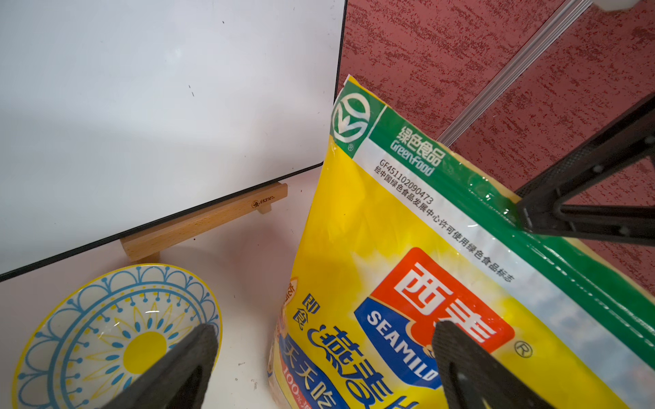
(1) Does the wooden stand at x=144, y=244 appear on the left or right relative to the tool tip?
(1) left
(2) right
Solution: (1) left
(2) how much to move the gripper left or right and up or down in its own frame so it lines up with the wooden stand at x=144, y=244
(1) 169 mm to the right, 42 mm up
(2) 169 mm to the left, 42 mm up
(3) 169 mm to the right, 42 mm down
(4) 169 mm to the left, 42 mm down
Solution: (4) 169 mm to the left, 42 mm down
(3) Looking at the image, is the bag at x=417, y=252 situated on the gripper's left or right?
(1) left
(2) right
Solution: (2) right
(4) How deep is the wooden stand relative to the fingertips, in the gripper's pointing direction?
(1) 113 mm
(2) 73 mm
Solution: (1) 113 mm
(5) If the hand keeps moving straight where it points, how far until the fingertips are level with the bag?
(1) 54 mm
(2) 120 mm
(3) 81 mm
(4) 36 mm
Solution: (1) 54 mm
